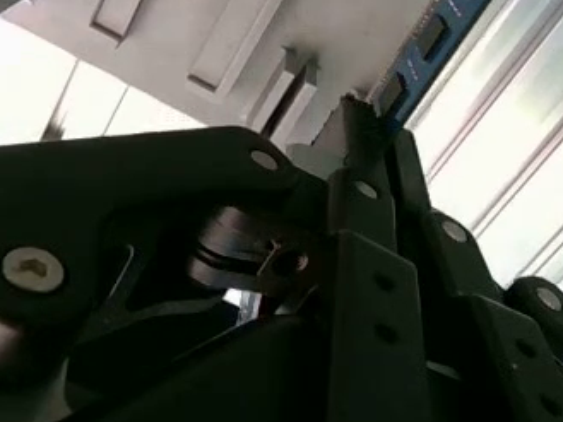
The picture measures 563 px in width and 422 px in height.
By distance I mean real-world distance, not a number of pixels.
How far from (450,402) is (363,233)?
3.1cm

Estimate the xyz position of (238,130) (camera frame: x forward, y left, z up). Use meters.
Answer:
(0.122, 0.008, 0.014)

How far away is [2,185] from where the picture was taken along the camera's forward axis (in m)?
0.086

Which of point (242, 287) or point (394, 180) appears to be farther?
point (394, 180)

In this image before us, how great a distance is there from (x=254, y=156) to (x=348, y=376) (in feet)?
0.170

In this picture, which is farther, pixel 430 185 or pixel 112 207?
pixel 430 185

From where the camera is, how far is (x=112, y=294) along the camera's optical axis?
0.102 meters

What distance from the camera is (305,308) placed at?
0.331 ft

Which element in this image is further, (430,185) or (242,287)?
(430,185)

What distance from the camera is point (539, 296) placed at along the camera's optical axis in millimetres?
121

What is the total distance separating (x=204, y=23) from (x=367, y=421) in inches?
9.12

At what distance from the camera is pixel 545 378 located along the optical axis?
0.296ft

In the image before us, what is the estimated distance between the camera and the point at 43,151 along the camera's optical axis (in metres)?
0.095

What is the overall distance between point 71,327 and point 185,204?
0.033 meters

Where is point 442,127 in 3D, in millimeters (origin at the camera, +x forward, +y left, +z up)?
(304, -73, 38)

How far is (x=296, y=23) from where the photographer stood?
10.88 inches

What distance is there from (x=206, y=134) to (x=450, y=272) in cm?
4.8

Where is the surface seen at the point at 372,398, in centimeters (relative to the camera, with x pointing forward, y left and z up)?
(7.6, -1.0, -2.1)

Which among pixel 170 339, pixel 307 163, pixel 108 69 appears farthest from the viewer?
pixel 108 69

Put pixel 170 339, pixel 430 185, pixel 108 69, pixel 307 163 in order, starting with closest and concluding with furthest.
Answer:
pixel 170 339, pixel 307 163, pixel 108 69, pixel 430 185

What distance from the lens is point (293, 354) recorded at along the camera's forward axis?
85 millimetres

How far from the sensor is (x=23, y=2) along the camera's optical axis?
10.99 inches
